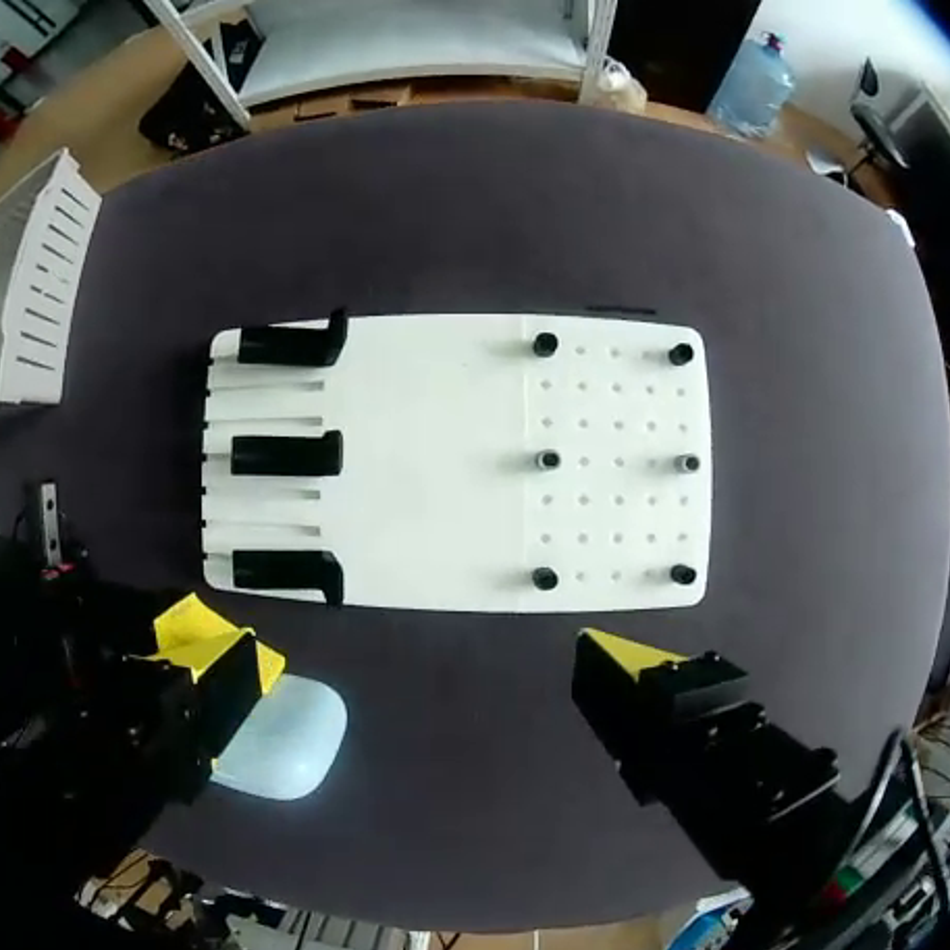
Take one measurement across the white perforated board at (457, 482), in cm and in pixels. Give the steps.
Physical size ≈ 15.8 cm
Edge pixels: (457, 317), (457, 610)
Apparent size = 610 - 317 = 293 px
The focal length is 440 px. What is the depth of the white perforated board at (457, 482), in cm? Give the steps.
Depth = focal length * physical size / apparent size = 440 * 15.8 / 293 = 23.7 cm
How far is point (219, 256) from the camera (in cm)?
25.2
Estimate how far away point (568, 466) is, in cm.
22.1
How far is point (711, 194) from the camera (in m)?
0.215
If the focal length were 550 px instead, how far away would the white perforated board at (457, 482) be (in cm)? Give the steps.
Depth = focal length * physical size / apparent size = 550 * 15.8 / 293 = 29.7 cm
